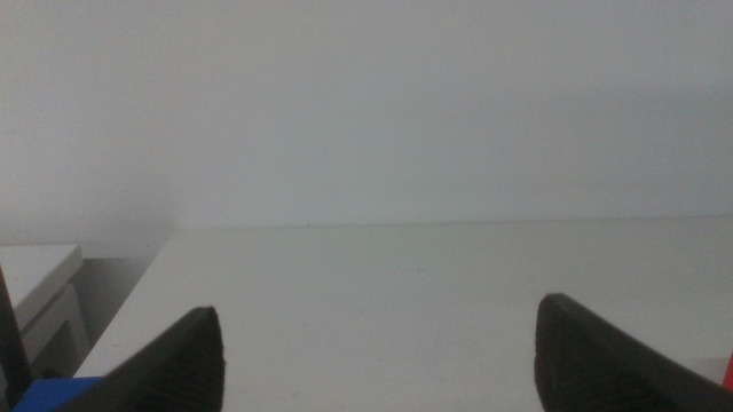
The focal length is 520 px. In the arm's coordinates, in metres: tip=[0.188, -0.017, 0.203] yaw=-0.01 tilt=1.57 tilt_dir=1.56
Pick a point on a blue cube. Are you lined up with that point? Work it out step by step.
Blue cube: at (52, 394)
Going straight down, the gripper lands: below the image
Offset right in the image: about -0.191 m
Offset up in the image: about 0.151 m
Image right, in the arm's axes = (cos(yaw), sin(yaw)) = (cos(-0.01), sin(-0.01)) = (1.000, -0.010)
Image up, in the arm's axes = (-sin(yaw), cos(yaw)) = (0.010, 1.000)
Move = offset right * image right + offset up * image up = -0.191 * (1.000, -0.010) + 0.151 * (0.010, 1.000) = (-0.189, 0.153) m
Target = tip + move = (0.188, -0.017) + (-0.189, 0.153) = (-0.001, 0.136) m
Length of the move = sqrt((-0.189)^2 + 0.153^2) = 0.243 m
Lined up (within 0.02 m)? 0.243 >= 0.02, so no
